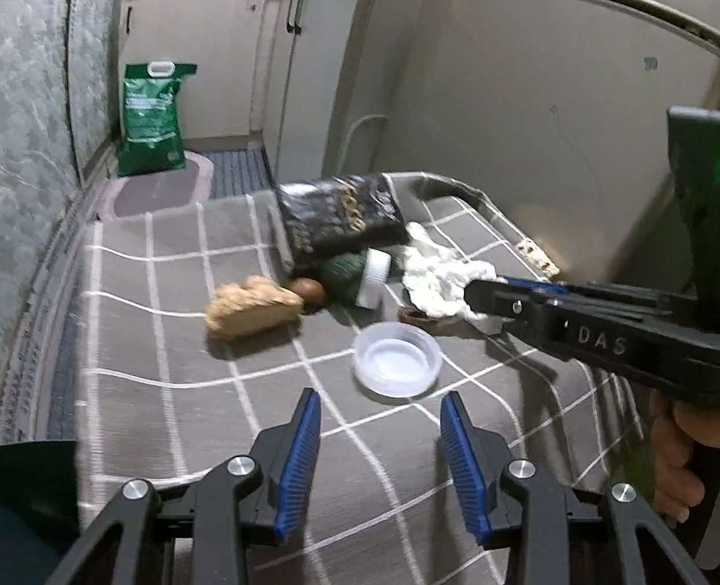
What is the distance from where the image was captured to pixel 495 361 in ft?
0.559

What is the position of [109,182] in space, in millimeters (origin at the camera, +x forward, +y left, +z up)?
(985, 877, 391)

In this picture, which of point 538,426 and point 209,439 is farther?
point 538,426

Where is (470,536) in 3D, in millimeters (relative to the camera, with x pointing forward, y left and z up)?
(116, -44, -99)

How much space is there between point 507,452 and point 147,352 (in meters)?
0.139

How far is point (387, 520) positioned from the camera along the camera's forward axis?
105mm

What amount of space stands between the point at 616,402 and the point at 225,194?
114.7 cm

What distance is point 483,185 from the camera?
1.050ft

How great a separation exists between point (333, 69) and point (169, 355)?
52.9cm

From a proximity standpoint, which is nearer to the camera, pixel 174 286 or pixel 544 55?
pixel 174 286

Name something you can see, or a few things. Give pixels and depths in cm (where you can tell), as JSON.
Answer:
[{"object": "desk", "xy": [159, 364], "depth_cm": 13.2}, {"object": "clear plastic lid", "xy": [397, 360]}]

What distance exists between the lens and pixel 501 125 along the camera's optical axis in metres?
0.285

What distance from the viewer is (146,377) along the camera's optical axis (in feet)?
0.400

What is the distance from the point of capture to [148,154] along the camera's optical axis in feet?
3.441

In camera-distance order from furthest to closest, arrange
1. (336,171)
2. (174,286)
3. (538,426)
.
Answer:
(336,171), (174,286), (538,426)

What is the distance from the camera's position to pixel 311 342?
171 millimetres

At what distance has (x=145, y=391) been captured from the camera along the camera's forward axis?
11.7 cm

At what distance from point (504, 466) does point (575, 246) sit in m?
0.223
